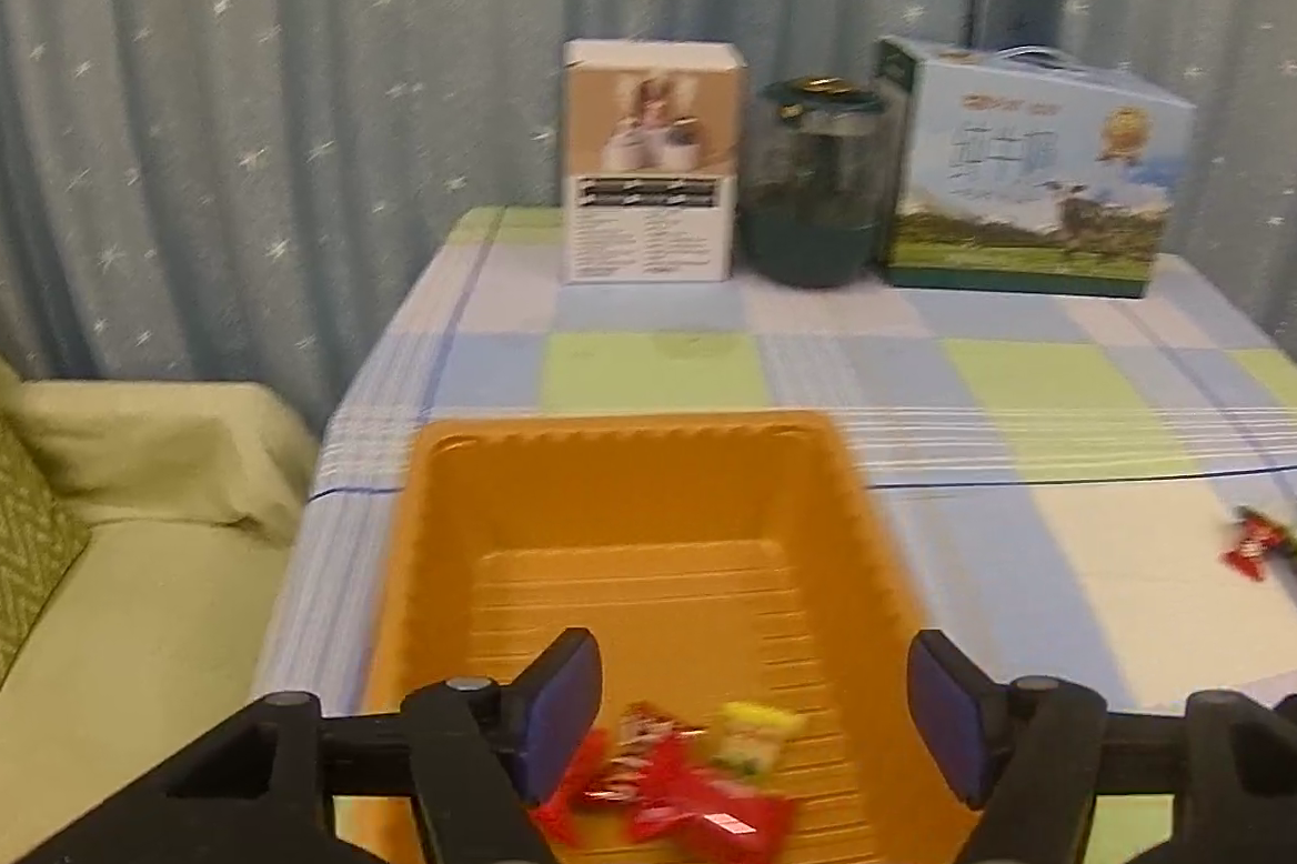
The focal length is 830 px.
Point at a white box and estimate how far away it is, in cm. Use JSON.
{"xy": [652, 114], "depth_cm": 59.8}
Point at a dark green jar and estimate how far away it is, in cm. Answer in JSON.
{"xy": [812, 174], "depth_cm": 64.7}
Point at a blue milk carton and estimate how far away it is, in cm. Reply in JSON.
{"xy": [1041, 164], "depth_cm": 66.6}
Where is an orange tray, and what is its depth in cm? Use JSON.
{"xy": [725, 561], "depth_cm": 43.0}
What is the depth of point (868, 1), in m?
0.720
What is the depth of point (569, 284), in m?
0.664
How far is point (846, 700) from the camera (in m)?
0.353
